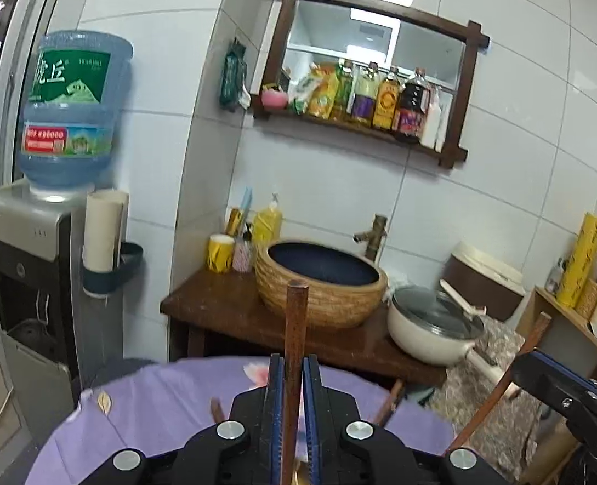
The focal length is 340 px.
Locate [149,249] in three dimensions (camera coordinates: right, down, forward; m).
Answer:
(-0.413, 0.013, 0.878)

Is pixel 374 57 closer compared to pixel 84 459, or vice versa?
pixel 84 459

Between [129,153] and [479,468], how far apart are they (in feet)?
3.132

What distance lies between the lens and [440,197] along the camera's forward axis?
1.136 metres

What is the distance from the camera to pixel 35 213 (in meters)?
0.576

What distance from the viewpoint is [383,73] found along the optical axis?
1005mm

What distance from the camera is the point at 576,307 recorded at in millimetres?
949

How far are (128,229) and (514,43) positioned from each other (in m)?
1.505

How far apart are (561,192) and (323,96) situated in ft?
3.289

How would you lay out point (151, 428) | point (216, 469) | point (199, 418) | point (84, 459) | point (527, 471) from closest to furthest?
point (216, 469) → point (84, 459) → point (151, 428) → point (199, 418) → point (527, 471)

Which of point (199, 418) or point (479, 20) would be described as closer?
point (199, 418)

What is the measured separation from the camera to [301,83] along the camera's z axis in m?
1.041

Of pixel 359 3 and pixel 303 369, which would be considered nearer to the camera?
pixel 303 369

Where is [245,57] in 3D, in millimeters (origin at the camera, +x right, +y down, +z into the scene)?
(-168, -610, 977)

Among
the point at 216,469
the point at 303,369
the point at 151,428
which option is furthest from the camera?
the point at 151,428

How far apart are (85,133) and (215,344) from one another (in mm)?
679

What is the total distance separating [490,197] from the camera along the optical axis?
1108mm

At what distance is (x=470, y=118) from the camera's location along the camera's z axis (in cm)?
105.1

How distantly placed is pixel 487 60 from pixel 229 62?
0.915 m

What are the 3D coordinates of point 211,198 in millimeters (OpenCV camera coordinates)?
(-278, -145, 1060)

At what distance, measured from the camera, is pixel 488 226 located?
1135mm

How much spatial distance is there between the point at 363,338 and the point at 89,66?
972 millimetres

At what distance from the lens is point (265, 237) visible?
1162mm
